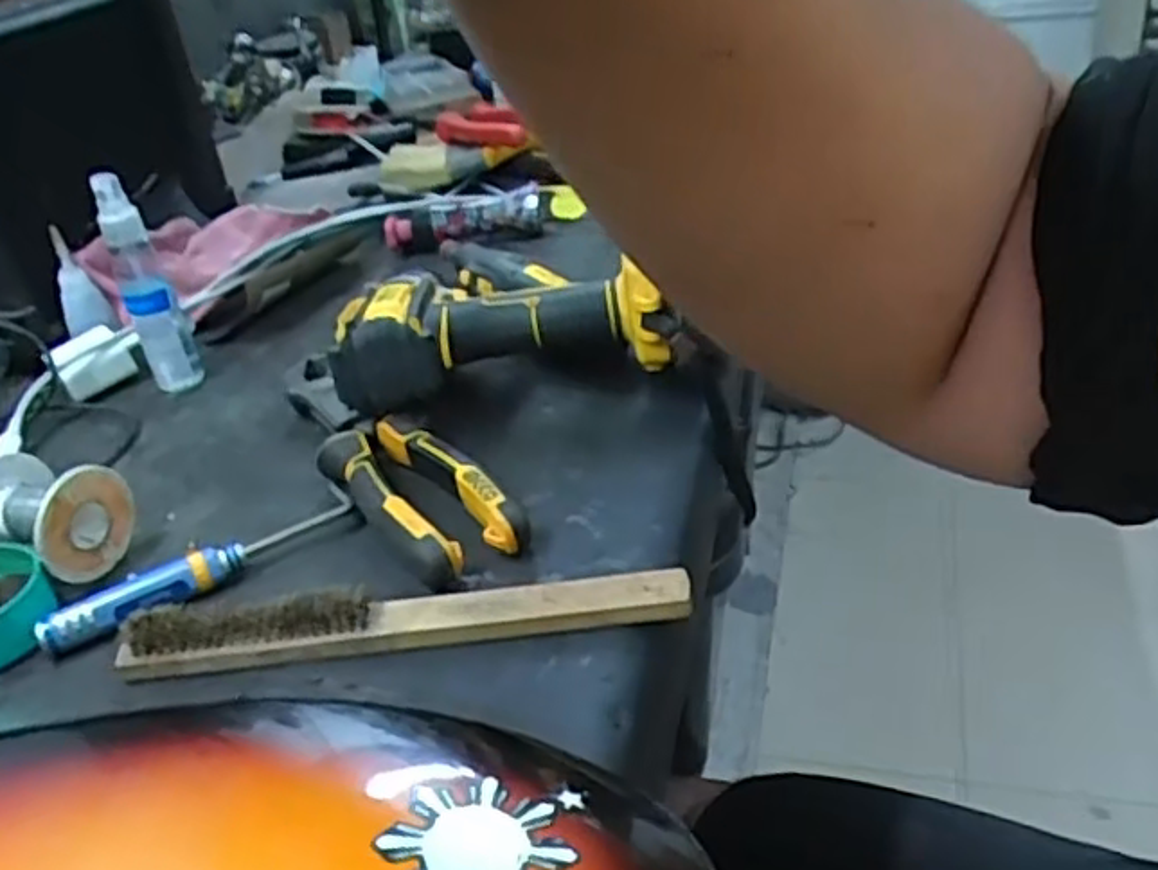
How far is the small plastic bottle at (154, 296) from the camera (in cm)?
61.9
